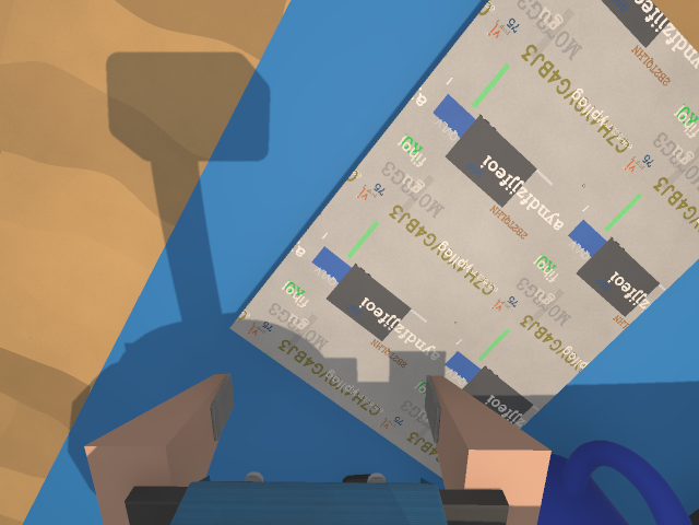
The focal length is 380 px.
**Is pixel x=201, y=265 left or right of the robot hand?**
Left

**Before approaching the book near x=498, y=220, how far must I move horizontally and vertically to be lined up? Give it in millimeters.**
71 mm right and 72 mm up

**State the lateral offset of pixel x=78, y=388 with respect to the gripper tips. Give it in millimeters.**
123 mm left

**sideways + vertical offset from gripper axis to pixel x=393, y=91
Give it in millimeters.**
27 mm right and 122 mm up

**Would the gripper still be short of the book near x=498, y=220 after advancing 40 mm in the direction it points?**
No

